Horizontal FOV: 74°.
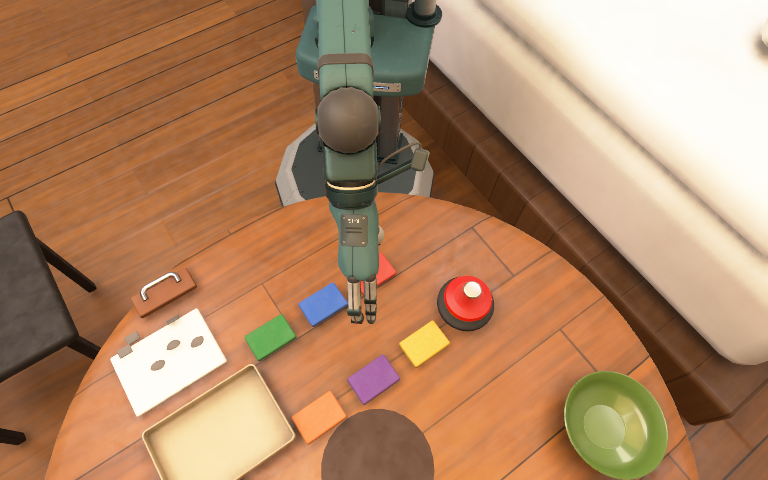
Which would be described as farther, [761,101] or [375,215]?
[761,101]

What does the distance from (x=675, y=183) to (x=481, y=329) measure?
0.718 m

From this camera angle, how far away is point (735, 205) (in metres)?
1.194

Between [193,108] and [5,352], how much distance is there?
1.275 meters

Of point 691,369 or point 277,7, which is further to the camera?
point 277,7

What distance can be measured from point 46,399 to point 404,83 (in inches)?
58.99

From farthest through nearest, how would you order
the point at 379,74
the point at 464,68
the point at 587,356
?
1. the point at 464,68
2. the point at 379,74
3. the point at 587,356

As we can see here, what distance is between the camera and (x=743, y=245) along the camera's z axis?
1249 mm

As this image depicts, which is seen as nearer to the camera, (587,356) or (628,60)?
(587,356)

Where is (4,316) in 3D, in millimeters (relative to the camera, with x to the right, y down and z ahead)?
(-945, 191, 1273)

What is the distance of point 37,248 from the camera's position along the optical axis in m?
1.367

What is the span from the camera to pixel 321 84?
0.596 meters

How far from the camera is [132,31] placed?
2.387 m

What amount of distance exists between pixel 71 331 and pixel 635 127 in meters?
1.512

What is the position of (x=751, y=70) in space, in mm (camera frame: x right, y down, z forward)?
(941, -434, 1309)

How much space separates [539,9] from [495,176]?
571 millimetres

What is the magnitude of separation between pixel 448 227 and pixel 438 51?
0.986 meters

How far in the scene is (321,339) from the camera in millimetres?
1001

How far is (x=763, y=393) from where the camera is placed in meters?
1.714

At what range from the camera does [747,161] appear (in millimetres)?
1181

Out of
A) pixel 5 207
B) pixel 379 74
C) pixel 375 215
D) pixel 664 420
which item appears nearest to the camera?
pixel 375 215

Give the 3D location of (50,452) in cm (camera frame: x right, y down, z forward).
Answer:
(-102.4, 65.2, 156.9)

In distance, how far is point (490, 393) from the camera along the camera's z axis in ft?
3.161
